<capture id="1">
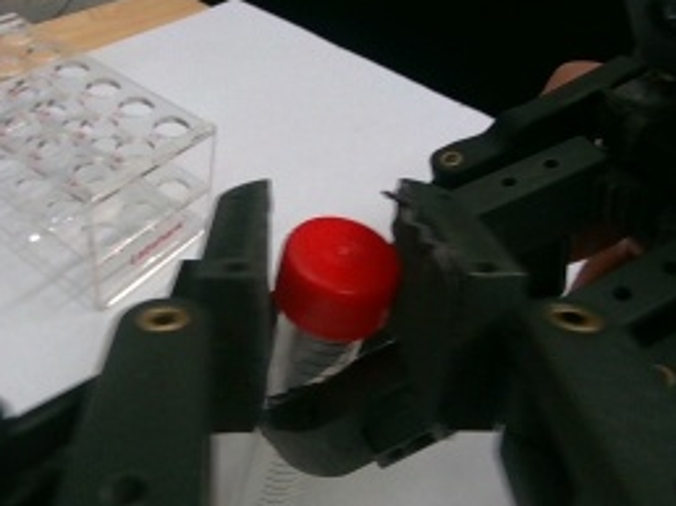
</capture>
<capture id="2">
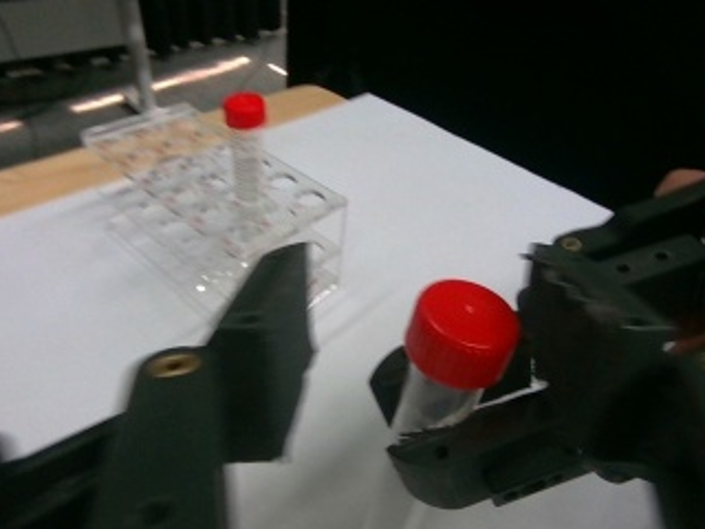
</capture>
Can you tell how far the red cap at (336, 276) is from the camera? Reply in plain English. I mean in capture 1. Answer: 9.2 cm, roughly.
